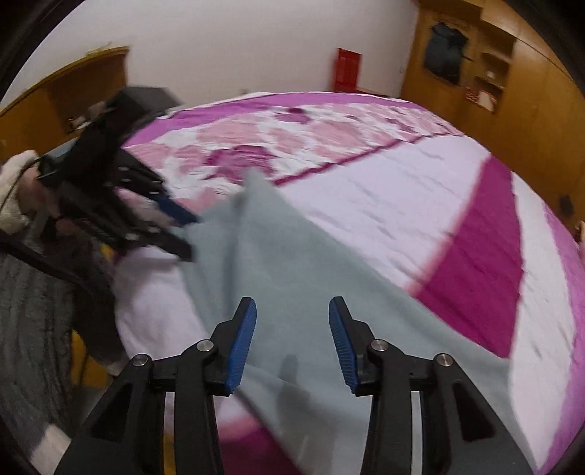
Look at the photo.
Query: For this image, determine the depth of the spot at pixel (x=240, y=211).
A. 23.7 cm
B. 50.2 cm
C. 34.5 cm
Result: A. 23.7 cm
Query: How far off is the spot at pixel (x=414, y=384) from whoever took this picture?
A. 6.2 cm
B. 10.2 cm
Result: A. 6.2 cm
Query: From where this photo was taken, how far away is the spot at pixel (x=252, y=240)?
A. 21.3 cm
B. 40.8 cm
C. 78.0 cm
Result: A. 21.3 cm
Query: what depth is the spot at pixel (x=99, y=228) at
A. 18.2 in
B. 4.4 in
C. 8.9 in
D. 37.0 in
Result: B. 4.4 in
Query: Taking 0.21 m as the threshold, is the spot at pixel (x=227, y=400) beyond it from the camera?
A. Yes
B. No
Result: B. No
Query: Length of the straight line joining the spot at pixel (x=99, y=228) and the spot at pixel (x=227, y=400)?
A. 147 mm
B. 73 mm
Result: A. 147 mm
